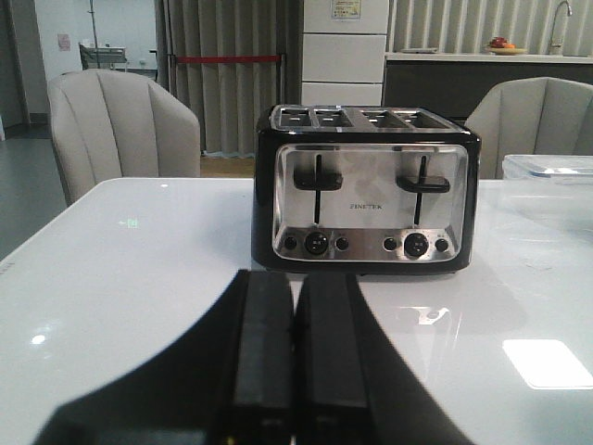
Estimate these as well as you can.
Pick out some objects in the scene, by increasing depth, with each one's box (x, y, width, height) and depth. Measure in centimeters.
black silver toaster: [252, 105, 228, 169], 51.4 cm
clear plastic container: [502, 155, 91, 75], 72.7 cm
beige upholstered chair: [48, 70, 152, 132], 154.5 cm
beige upholstered chair: [466, 78, 127, 100], 163.5 cm

